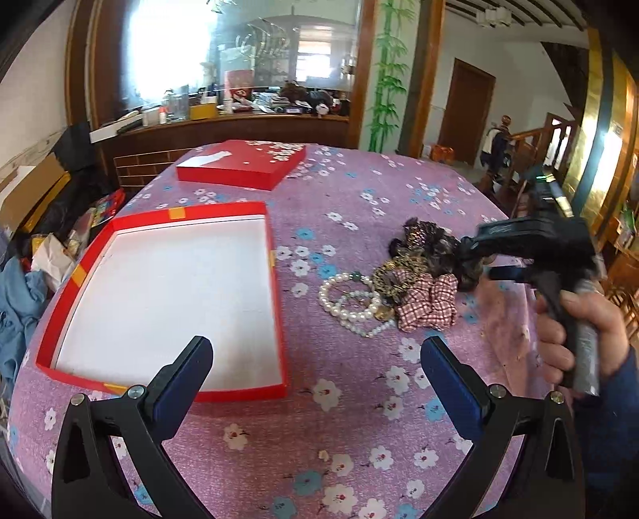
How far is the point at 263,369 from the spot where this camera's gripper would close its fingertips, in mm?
88

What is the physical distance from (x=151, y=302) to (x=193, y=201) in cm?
24.1

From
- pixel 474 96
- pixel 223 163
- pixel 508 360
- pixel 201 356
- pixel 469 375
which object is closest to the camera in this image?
pixel 469 375

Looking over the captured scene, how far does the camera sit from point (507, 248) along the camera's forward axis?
193mm

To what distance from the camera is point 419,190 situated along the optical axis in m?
0.521

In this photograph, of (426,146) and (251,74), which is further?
(426,146)

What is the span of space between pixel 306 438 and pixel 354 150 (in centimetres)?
74.4

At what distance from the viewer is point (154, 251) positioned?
0.273 metres

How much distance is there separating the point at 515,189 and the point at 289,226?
321.3 cm

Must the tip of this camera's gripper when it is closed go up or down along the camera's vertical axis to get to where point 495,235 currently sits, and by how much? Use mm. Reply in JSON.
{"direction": "up", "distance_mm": 65}

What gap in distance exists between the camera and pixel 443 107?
3.340 meters

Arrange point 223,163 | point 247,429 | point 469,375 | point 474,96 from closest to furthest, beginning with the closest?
point 469,375 → point 247,429 → point 223,163 → point 474,96

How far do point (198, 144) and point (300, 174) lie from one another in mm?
549

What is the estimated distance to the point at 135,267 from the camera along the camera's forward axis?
0.248m

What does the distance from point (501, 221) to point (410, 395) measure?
183 mm

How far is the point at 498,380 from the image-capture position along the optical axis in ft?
0.604

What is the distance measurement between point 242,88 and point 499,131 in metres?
2.691

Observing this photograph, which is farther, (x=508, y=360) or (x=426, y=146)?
(x=426, y=146)

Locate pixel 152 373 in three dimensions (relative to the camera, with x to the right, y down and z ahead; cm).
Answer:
(-14.3, 9.2, 16.3)

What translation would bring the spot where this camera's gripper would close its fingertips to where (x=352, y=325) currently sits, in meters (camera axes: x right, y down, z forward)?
(0.033, 0.022, 0.098)

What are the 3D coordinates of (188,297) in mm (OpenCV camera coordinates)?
(-133, 31, 228)

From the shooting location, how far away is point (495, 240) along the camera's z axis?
0.627ft

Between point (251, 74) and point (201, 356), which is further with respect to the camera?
point (251, 74)

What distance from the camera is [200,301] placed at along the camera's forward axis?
226mm

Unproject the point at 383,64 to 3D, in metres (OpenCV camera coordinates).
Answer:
(0.262, -0.809, 0.708)

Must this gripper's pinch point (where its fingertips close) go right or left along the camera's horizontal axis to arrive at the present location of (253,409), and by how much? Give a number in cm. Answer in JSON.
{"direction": "left", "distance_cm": 5.0}

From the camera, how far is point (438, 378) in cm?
8.6
